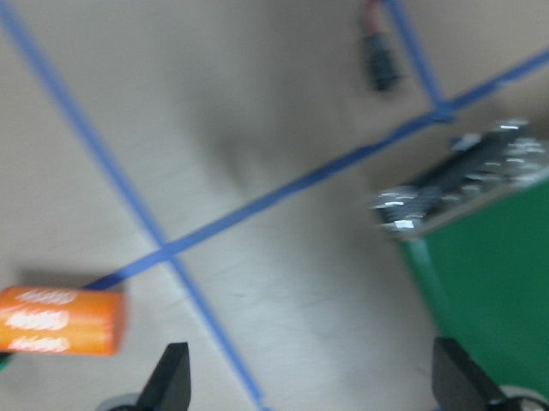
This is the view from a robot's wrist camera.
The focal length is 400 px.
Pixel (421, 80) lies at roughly 27.7 cm from the camera.
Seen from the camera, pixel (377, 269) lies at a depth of 30.2 cm.
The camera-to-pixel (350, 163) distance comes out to 28.6 cm.
